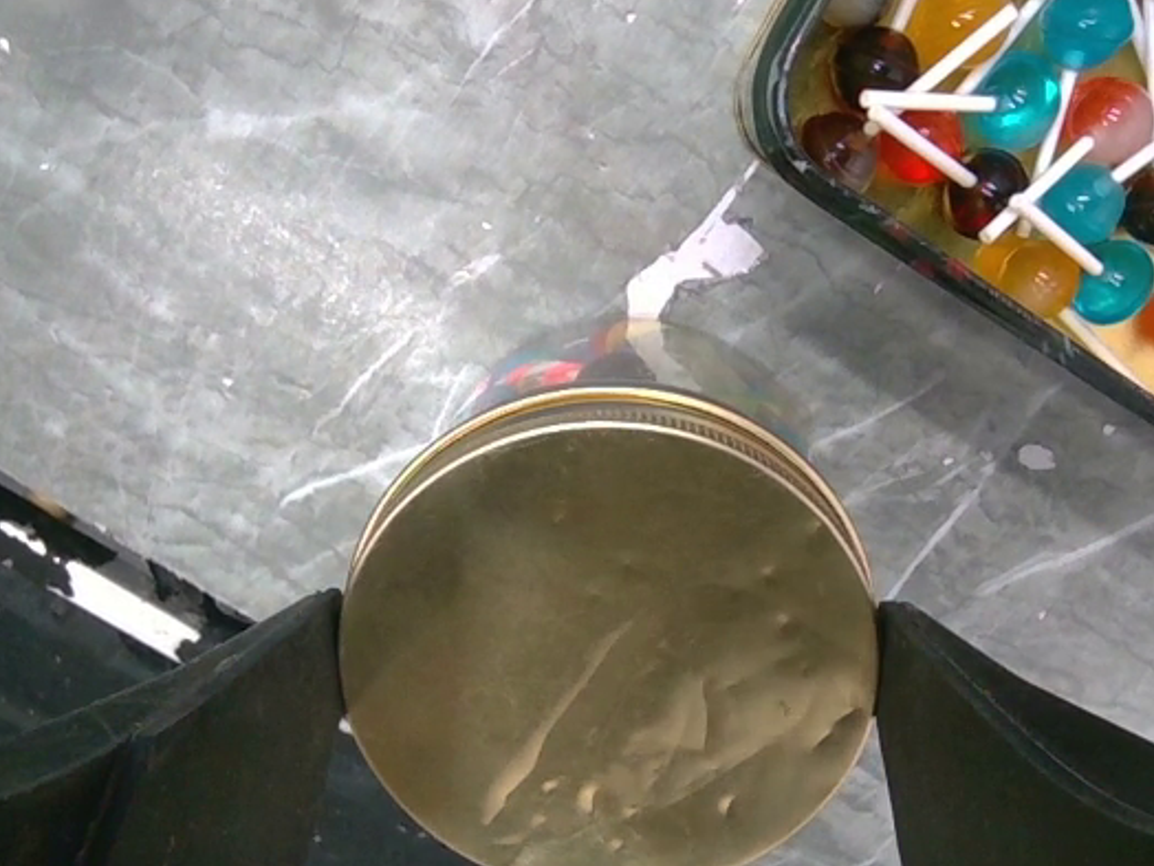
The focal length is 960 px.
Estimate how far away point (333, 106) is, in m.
0.177
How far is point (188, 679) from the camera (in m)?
0.108
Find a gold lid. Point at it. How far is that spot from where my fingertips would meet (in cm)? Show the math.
Where the fingertips would meet: pixel (610, 620), depth ≈ 14.9 cm
Gold lid: pixel (606, 637), depth ≈ 14.0 cm
Ahead = object depth − fingertip depth = 14.0 − 14.9 = -0.9 cm
Right of the fingertips ≈ 0.0 cm
Down from the fingertips ≈ 0.1 cm
Distance = √(ahead² + right² + down²) = √((-0.9)² + 0.0² + 0.1²) = 0.9 cm
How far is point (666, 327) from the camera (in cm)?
19.1
